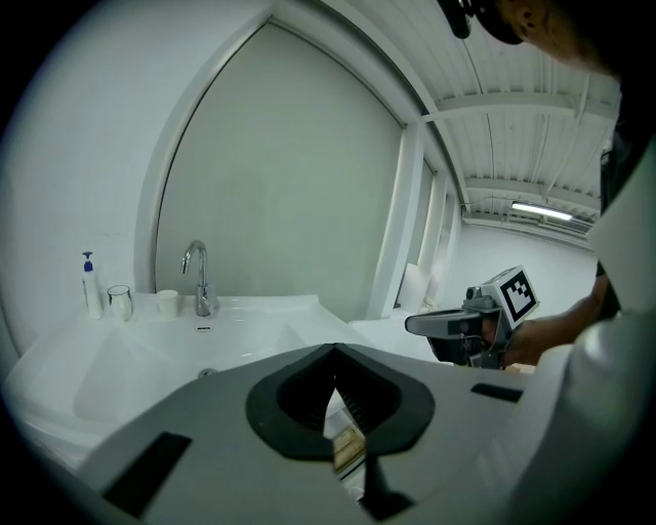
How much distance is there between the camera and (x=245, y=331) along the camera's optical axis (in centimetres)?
48.9

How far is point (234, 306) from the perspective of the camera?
1.764ft

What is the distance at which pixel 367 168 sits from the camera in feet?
3.516

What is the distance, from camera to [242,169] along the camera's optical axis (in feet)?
1.929

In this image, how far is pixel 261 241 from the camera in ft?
2.402

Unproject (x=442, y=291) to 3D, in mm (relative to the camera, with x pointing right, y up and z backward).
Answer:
(2322, -561, -2744)

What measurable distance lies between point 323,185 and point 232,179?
509 millimetres

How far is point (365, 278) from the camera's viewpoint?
134.4 cm

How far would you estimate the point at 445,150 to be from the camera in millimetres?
1584

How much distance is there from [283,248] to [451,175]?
114.70 inches

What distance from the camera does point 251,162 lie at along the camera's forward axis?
0.603 metres

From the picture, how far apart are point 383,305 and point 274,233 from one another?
113.5cm

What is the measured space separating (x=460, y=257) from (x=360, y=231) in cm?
358.8

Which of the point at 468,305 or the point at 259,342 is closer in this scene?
the point at 468,305

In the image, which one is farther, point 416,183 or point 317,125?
point 416,183

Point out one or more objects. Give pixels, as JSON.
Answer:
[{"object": "small white cup", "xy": [166, 300]}]

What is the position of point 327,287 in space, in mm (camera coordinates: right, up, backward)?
(-13, -165, -1085)

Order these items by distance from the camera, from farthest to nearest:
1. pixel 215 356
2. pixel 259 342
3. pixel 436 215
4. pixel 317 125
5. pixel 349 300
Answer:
pixel 436 215, pixel 349 300, pixel 317 125, pixel 259 342, pixel 215 356
